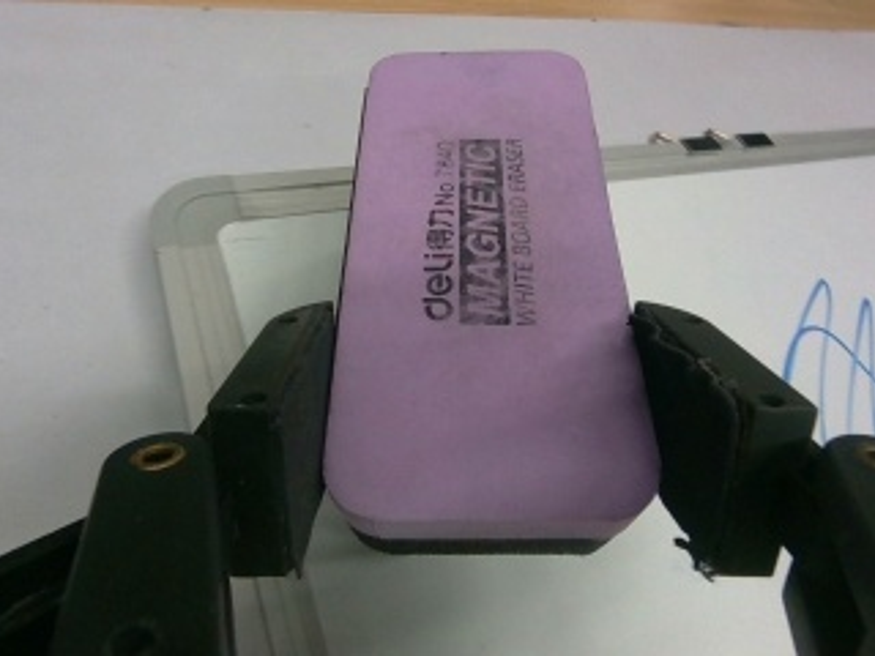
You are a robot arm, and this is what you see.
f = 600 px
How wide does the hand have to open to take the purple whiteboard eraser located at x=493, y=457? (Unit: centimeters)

Something like 4.5 cm.

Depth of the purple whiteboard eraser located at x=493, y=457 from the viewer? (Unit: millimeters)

Around 81 mm.

